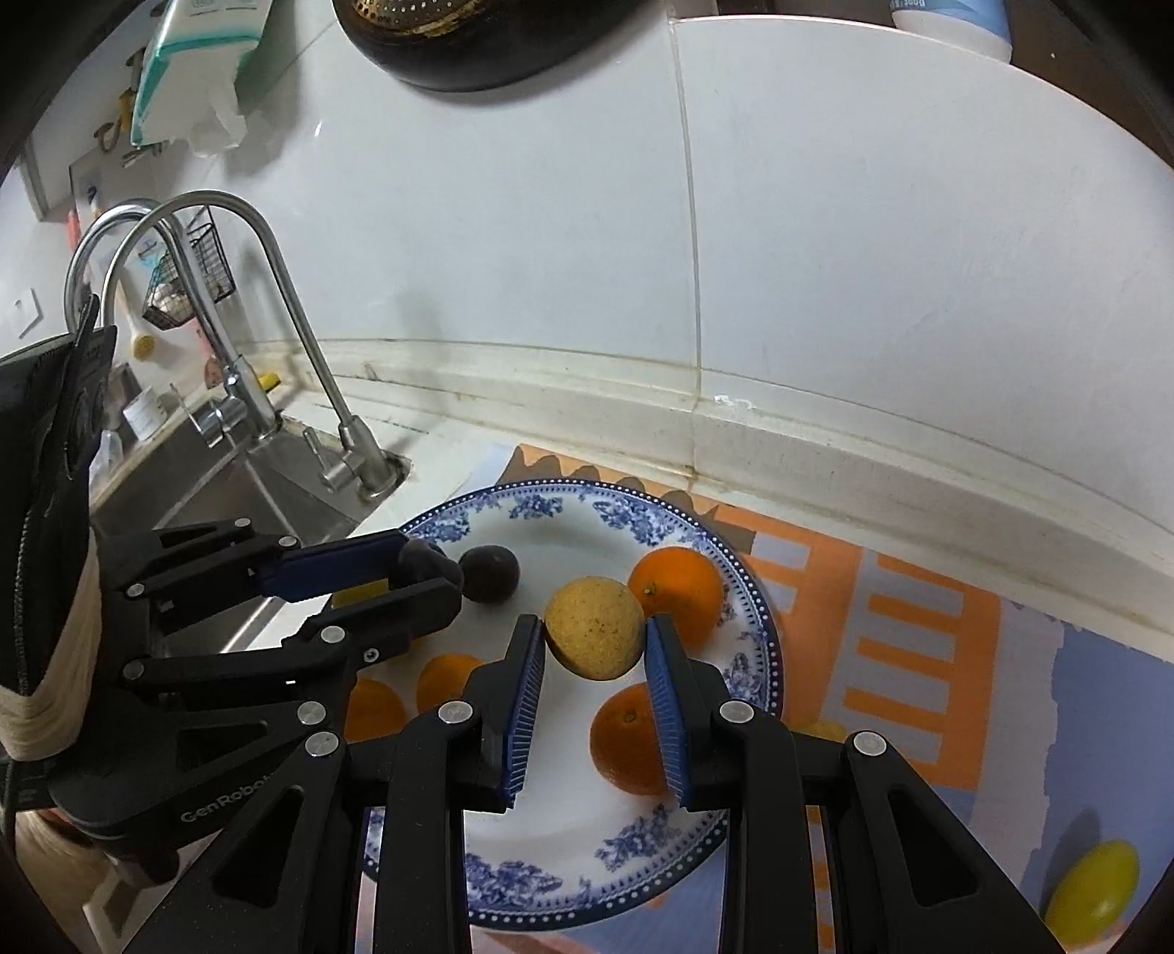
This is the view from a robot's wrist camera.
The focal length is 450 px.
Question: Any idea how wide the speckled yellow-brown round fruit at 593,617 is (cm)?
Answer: 2.5 cm

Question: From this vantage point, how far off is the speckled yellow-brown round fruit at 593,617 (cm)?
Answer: 11.1 cm

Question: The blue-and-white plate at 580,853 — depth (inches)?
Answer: 4.8 in

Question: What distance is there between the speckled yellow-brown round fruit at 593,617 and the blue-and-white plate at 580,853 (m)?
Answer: 0.092 m

